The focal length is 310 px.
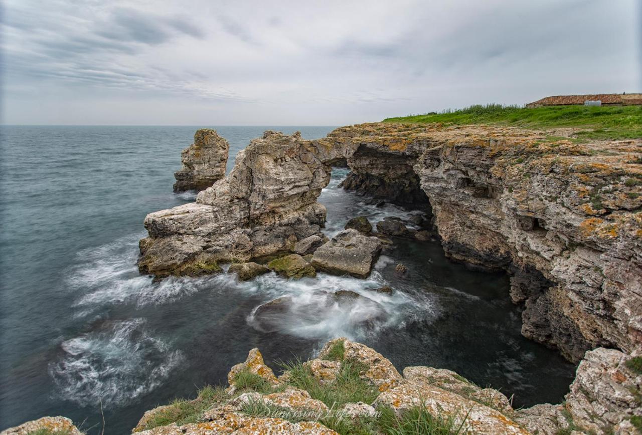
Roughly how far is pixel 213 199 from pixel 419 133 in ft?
64.1

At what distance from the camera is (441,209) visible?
24.1 m

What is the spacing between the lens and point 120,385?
1424cm

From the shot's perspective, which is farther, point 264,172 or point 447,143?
point 264,172

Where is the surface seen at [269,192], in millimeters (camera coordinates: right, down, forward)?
(-4331, -2134, 26250)

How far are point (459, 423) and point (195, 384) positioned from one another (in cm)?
1267

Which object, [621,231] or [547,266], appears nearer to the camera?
[621,231]

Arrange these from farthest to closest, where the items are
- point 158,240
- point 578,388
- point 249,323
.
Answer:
1. point 158,240
2. point 249,323
3. point 578,388

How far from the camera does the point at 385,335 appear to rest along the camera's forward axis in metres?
16.8

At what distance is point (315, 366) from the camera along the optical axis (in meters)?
8.80

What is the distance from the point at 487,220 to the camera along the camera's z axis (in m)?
19.7

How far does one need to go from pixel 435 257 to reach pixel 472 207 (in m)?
6.19

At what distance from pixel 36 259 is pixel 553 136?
38.2 m

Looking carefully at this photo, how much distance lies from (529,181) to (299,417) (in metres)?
13.9

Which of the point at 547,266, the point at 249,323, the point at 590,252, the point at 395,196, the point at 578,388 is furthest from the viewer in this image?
the point at 395,196

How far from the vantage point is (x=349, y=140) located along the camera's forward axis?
2973 cm

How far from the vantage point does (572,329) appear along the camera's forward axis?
13789 millimetres

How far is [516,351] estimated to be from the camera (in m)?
15.5

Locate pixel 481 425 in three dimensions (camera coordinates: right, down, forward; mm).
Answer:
(2580, 3347, 5016)

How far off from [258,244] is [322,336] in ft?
37.5

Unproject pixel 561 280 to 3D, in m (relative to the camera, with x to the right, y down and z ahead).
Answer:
(9.78, 2.58, 12.67)

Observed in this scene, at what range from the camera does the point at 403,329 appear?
676 inches
